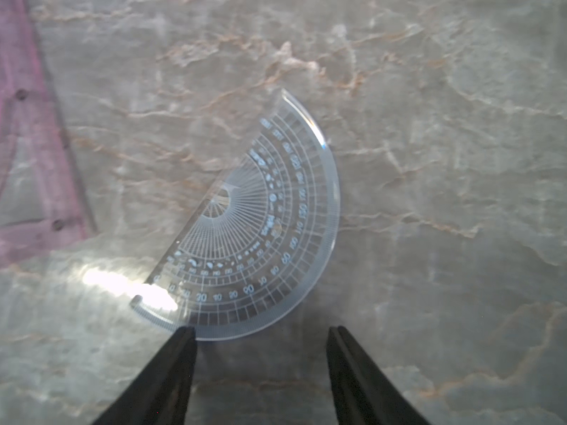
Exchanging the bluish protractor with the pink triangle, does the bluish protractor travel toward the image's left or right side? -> left
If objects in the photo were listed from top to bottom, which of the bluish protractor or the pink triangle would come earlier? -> the pink triangle
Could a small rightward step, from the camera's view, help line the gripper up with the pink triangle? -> no
